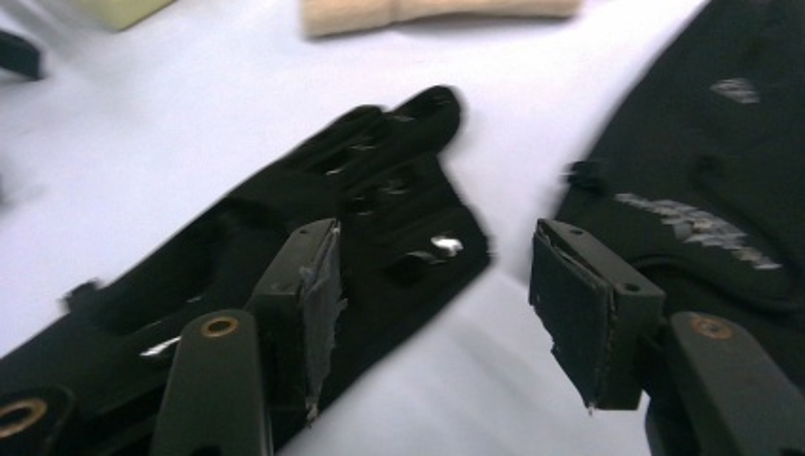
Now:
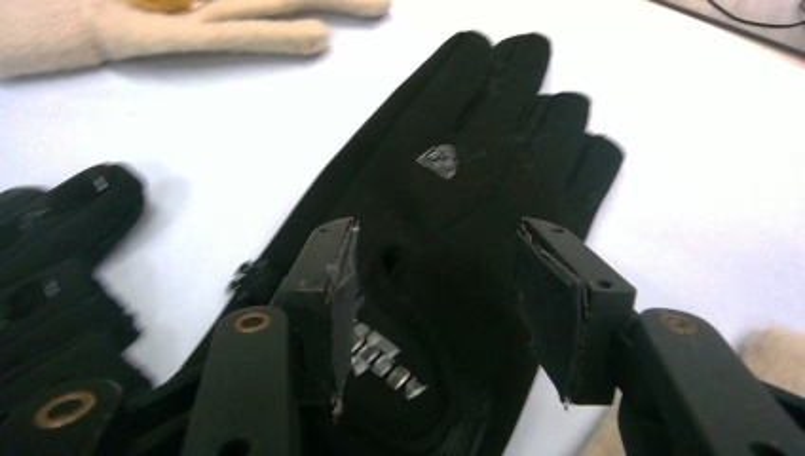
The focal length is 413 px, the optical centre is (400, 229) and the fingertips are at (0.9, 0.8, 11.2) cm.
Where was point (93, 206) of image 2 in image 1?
[438, 115]
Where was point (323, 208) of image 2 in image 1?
[635, 125]
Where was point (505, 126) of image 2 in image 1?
[793, 63]
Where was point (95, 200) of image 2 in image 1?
[438, 111]
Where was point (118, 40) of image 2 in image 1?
[414, 2]
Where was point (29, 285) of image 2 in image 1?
[405, 167]
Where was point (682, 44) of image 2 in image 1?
out of view
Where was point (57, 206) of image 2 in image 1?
[412, 113]
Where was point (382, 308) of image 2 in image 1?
[711, 201]
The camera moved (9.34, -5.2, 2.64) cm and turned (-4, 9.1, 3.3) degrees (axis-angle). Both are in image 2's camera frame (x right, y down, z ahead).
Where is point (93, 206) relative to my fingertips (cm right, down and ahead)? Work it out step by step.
In image 1: (438, 115)
Lens distortion: small
Without the rotation = (438, 115) rotated by (4, -9.1, -3.3) degrees = (365, 83)
Disparity in x = 365 - 93 = 272 px
Pixels from centre = 365 - 400 = -35 px
Depth = (focal length * move right - pixels from centre * move ahead) / disparity = (413 * 9.34 - (-35) * 2.64) / 272 = (3857.42 - (-92.4)) / 272 = 3949.82 / 272 = 14.5 cm
Right of the camera = (x - centre x) * depth / focal length = (93 - 400) * 14.5 / 413 = -10.8 cm
Down from the camera = (y - centre y) * depth / focal length = (206 - 229) * 14.5 / 413 = -0.8 cm
Offset = (right, down, depth) - fingertips = (-10.8, -0.8, 14.5) - (0.9, 0.8, 11.2) = (-11.7, -1.6, 3.3) cm
Between the fingers? no
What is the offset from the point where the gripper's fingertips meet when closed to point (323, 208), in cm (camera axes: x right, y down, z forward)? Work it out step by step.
In image 1: (635, 125)
Lens distortion: small
Without the rotation = (635, 125) rotated by (4, -9.1, -3.3) degrees = (552, 91)
Disparity in x = 552 - 323 = 229 px
Pixels from centre = 552 - 400 = 152 px
Depth = (focal length * move right - pixels from centre * move ahead) / disparity = (413 * 9.34 - 152 * 2.64) / 229 = (3857.42 - 401.28) / 229 = 3456.14 / 229 = 15.1 cm
Right of the camera = (x - centre x) * depth / focal length = (323 - 400) * 15.1 / 413 = -2.8 cm
Down from the camera = (y - centre y) * depth / focal length = (208 - 229) * 15.1 / 413 = -0.8 cm
Offset = (right, down, depth) - fingertips = (-2.8, -0.8, 15.1) - (0.9, 0.8, 11.2) = (-3.7, -1.6, 3.9) cm
Between the fingers? no
